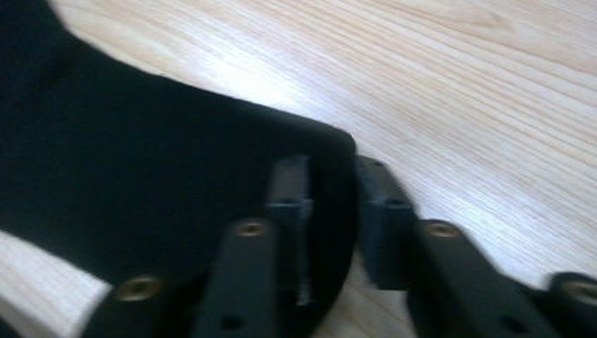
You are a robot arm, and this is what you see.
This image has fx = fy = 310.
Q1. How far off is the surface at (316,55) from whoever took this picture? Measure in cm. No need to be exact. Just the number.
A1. 14

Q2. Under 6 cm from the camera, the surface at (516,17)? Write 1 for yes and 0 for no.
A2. 0

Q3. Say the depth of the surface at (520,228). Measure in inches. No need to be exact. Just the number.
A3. 4

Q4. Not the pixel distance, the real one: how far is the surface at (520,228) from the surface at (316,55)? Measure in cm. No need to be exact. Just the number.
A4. 10

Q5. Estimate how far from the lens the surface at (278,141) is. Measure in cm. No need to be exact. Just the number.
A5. 10

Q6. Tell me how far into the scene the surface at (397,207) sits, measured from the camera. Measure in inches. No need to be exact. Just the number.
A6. 3

